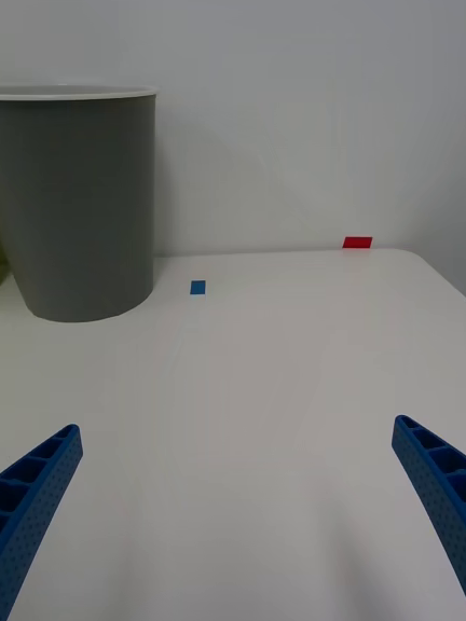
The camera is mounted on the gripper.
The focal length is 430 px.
I want to know how far the gray bin at (72, 202) is from the camera.
Answer: 42.0 cm
I want to know how far the spot at pixel (230, 512) is from the camera.
Answer: 28.0 cm
I want to know how far the spot at pixel (103, 491) is from the camera.
Answer: 30.3 cm
I want to know how far the spot at pixel (251, 568) is from the camera.
Answer: 24.7 cm
I want to know how far the spot at pixel (281, 588) is from the camera.
Answer: 23.7 cm
I want to know how far the spot at pixel (141, 389) is from the camera.
Answer: 39.3 cm
